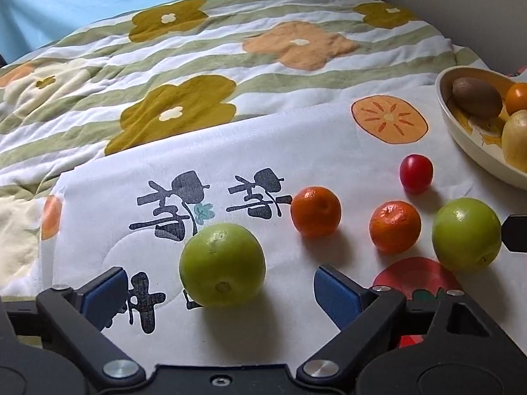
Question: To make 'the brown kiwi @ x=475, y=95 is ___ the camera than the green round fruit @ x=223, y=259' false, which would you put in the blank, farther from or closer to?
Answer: closer to

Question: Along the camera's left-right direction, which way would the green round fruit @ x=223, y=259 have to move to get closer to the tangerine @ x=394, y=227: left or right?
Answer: right

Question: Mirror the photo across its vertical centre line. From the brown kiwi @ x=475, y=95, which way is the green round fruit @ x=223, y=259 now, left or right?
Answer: right

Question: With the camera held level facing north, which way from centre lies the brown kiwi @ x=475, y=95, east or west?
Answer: east

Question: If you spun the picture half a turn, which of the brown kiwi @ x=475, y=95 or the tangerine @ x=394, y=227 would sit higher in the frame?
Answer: the tangerine

